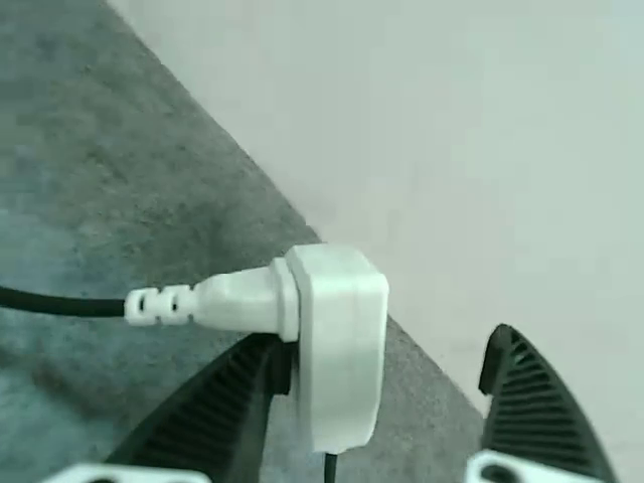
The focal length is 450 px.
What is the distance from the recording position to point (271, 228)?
207mm

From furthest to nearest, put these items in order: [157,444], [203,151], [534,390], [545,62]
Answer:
[203,151] → [545,62] → [534,390] → [157,444]

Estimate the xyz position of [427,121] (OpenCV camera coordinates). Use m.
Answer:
(0.037, -0.049, 0.182)

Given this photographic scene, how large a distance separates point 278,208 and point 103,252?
0.089m

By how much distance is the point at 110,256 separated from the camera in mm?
143

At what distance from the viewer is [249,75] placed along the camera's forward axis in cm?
19.3

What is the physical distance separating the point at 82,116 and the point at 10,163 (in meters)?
0.034

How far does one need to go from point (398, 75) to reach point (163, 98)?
0.099 m

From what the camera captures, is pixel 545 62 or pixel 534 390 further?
pixel 545 62

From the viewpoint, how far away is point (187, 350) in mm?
148

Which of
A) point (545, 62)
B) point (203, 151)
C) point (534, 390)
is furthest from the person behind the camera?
point (203, 151)

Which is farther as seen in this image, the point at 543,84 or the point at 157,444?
the point at 543,84

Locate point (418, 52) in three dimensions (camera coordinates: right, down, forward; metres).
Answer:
(0.031, -0.071, 0.171)

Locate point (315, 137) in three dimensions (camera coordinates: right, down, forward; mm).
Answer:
(-8, -46, 199)

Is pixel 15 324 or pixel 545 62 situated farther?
pixel 545 62

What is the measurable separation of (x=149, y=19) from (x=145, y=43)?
11mm

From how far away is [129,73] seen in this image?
18.5 cm

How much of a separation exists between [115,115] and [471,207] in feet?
0.481

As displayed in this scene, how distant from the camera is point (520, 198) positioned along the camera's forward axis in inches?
7.42

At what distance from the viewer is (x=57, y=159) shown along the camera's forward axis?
0.144 m

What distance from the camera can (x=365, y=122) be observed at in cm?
18.9

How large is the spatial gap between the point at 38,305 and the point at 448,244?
0.517ft

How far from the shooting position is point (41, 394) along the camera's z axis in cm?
11.3
